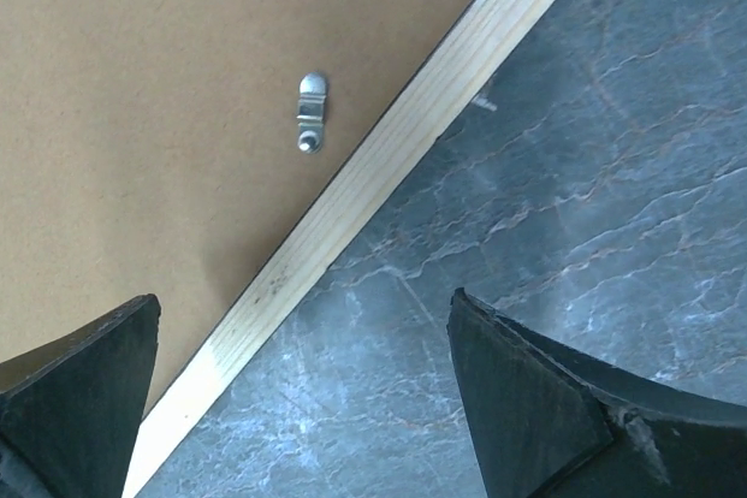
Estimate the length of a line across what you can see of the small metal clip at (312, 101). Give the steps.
Physical span ≈ 2.4 cm
Opposite edges: (308, 153), (315, 73)
Span in pixels = √((315 - 308)² + (153 - 73)²) = 80 px
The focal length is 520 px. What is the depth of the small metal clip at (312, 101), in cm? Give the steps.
Depth = focal length × physical span / span in pixels = 520 × 2.4 / 80 = 15.6 cm
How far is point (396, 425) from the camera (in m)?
0.178
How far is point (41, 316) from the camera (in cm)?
20.0
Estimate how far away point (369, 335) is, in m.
0.175
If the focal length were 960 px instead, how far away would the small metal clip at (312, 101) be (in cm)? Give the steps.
Depth = focal length × physical span / span in pixels = 960 × 2.4 / 80 = 28.8 cm
